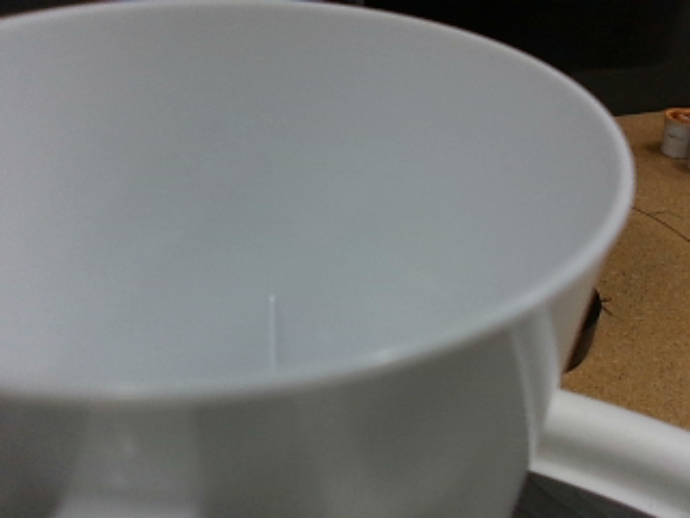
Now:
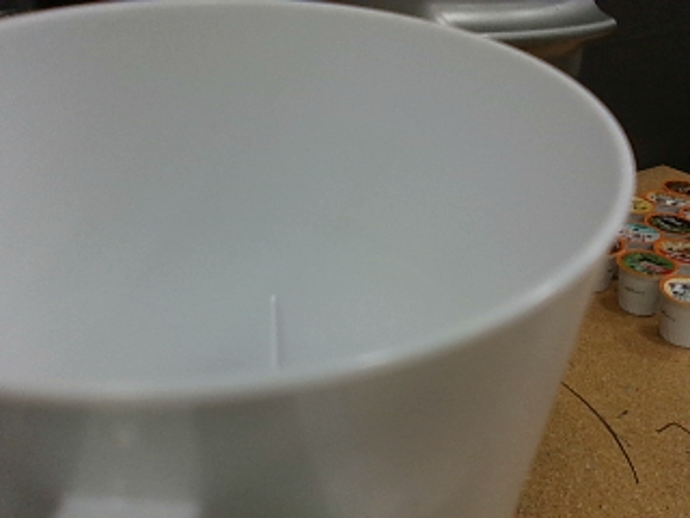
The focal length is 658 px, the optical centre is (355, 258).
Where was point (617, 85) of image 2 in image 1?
out of view
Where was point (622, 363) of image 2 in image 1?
out of view
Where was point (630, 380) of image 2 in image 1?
out of view
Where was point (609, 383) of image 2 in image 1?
out of view
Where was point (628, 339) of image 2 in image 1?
out of view
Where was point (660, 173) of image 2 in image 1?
out of view
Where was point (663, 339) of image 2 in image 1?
out of view
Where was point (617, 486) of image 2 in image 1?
out of view
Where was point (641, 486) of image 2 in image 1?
out of view
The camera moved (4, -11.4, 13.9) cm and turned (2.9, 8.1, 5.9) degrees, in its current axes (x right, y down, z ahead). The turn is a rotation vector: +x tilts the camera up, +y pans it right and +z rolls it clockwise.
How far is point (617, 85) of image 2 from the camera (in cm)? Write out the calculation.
Match in image 1: out of view, so can't triangulate
Estimated depth ~ 81.0 cm
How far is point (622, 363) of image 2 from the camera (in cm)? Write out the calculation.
Match in image 1: out of view, so can't triangulate
Estimated depth ~ 52.2 cm
